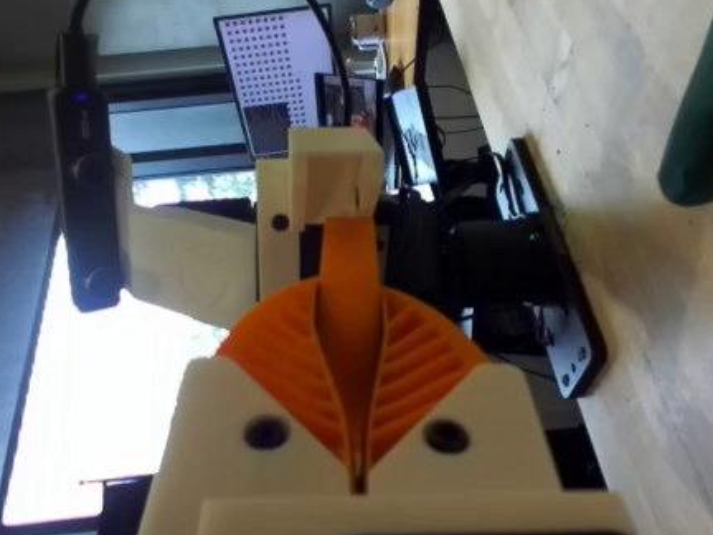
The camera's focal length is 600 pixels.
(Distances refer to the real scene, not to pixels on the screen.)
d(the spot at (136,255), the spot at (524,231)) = 0.26 metres
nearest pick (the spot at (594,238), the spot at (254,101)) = The spot at (594,238)
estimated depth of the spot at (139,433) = 1.79 metres
